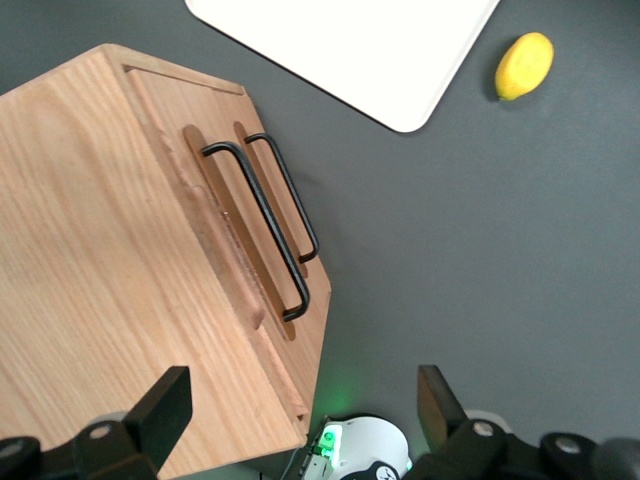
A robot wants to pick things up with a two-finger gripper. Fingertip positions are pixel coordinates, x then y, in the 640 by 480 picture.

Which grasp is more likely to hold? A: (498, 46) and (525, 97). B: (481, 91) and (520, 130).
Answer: A

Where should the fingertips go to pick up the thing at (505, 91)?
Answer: [[498, 47], [535, 90]]

